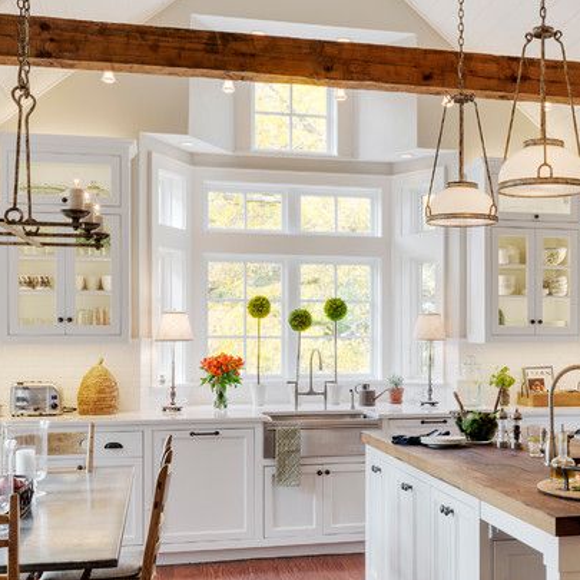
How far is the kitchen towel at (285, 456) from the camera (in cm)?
627.7
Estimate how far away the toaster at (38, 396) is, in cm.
630.5
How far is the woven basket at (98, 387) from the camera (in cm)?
634.4
